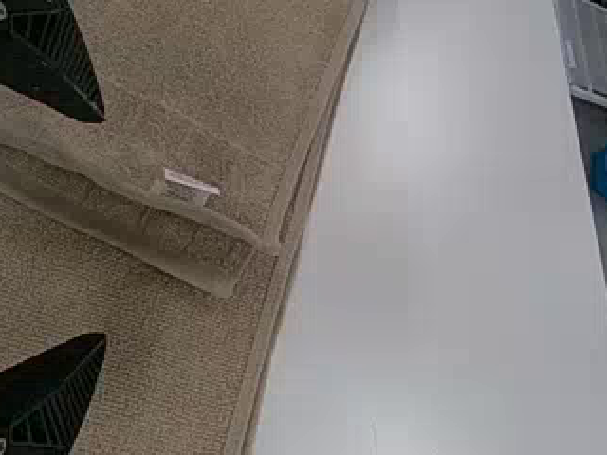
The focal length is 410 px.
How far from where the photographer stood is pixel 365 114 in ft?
0.98

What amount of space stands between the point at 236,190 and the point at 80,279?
0.307ft

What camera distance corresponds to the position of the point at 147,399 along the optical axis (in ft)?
0.63

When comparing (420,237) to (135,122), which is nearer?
(135,122)

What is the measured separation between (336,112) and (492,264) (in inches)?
6.25

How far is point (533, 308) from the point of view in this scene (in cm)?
31.7

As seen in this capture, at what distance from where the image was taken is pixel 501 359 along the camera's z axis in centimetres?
29.2

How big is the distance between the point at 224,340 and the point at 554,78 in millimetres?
395

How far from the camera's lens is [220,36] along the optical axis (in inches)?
9.95

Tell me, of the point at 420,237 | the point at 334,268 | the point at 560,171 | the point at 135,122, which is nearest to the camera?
the point at 135,122

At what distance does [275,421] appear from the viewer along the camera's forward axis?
219 mm

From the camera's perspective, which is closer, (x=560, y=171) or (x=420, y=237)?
(x=420, y=237)

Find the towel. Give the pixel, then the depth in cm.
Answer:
(147, 370), 19.6 cm

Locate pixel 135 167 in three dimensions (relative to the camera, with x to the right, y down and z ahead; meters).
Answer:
(-0.089, -0.031, 0.210)

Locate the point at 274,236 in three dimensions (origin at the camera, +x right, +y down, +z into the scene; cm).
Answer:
(-1.7, 0.5, 23.5)

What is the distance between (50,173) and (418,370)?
0.24 m

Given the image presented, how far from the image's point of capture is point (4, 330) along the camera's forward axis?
0.17 meters

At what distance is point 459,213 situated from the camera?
0.31 m
